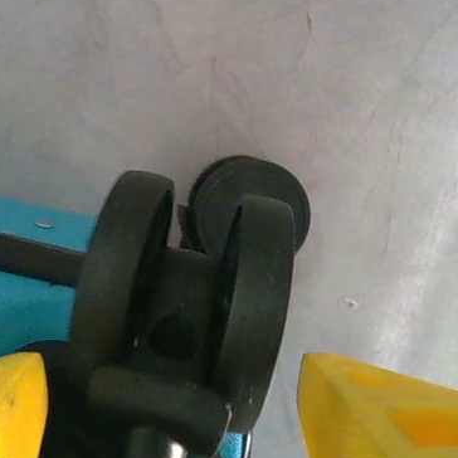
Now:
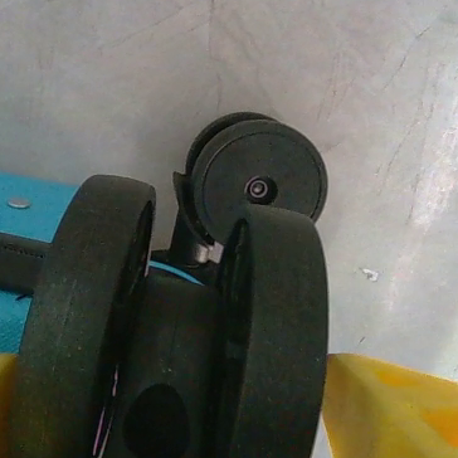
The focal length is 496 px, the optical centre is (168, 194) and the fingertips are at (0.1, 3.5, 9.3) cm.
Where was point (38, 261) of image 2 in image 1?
[65, 257]
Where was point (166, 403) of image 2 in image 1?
[179, 325]
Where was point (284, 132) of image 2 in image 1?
[274, 169]
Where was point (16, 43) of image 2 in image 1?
[45, 93]
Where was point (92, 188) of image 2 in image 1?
[126, 178]
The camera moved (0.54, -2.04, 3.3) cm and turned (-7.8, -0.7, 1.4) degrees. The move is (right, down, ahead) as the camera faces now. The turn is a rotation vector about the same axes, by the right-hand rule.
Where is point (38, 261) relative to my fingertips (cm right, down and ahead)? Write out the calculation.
In image 1: (65, 257)
Lens distortion: small
With the camera's turn undone = (65, 257) rotated by (7.8, 0.7, -1.4) degrees = (73, 191)
Disparity in y = 191 − 261 = -70 px
Pixels from centre = 191 − 194 = -3 px
Depth = (focal length × move down − pixels from centre × move ahead) / disparity = (496 × (-2.04) − (-3) × 3.3) / (-70) = (-1011.84 − (-9.9)) / (-70) = -1001.94 / (-70) = 14.3 cm
Right of the camera = (x − centre x) × depth / focal length = (38 − 168) × 14.3 / 496 = -3.7 cm
Down from the camera = (y − centre y) × depth / focal length = (261 − 194) × 14.3 / 496 = 1.9 cm
Offset = (right, down, depth) − fingertips = (-3.7, 1.9, 14.3) − (0.1, 3.5, 9.3) = (-3.8, -1.6, 5.0) cm
If I closed now, would that point be between the fingertips? no
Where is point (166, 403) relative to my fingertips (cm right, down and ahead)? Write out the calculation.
In image 1: (179, 325)
Lens distortion: small
With the camera's turn undone = (179, 325) rotated by (7.8, 0.7, -1.4) degrees = (187, 255)
Disparity in y = 255 − 403 = -148 px
Pixels from centre = 255 − 194 = 61 px
Depth = (focal length × move down − pixels from centre × move ahead) / disparity = (496 × (-2.04) − 61 × 3.3) / (-148) = (-1011.84 − 201.3) / (-148) = -1213.14 / (-148) = 8.2 cm
Right of the camera = (x − centre x) × depth / focal length = (166 − 168) × 8.2 / 496 = 0.0 cm
Down from the camera = (y − centre y) × depth / focal length = (403 − 194) × 8.2 / 496 = 3.5 cm
Offset = (right, down, depth) − fingertips = (0.0, 3.5, 8.2) − (0.1, 3.5, 9.3) = (-0.1, 0.0, -1.1) cm
If I closed now, would that point be between the fingertips? yes
